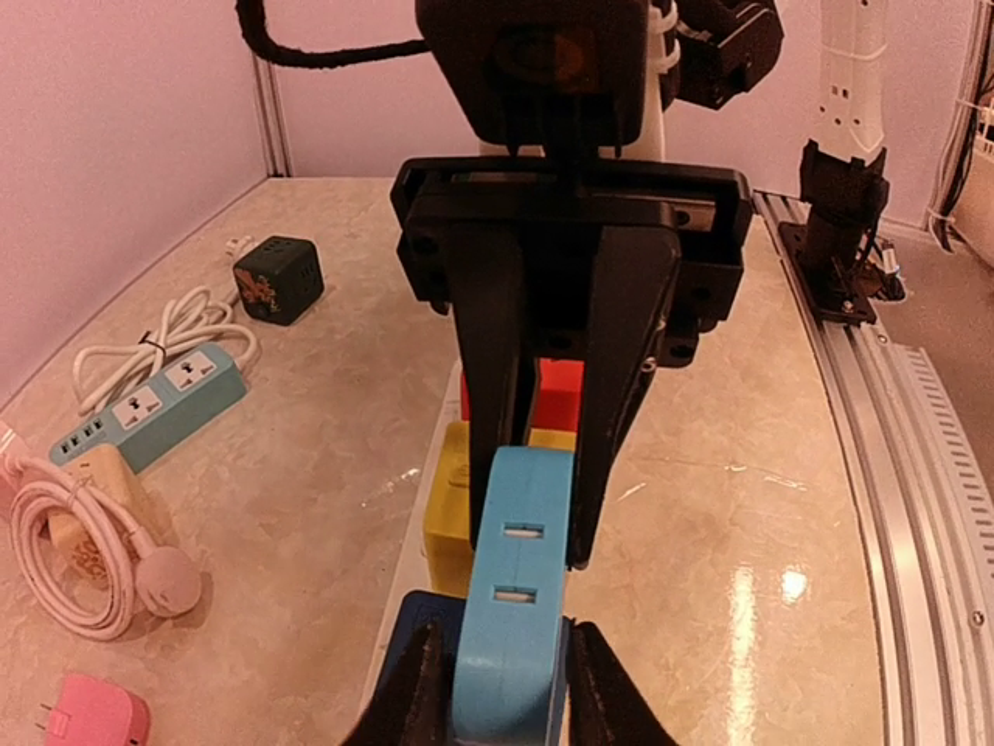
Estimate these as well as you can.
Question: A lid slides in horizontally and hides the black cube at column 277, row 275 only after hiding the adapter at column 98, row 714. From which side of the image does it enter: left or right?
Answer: left

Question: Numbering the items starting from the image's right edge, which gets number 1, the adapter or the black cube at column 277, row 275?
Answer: the black cube

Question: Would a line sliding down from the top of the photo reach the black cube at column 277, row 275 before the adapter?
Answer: yes

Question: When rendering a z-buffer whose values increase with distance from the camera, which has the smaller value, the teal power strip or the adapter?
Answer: the adapter

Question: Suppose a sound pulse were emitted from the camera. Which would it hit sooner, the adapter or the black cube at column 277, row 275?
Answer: the adapter

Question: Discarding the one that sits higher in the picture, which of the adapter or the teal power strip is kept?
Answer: the adapter

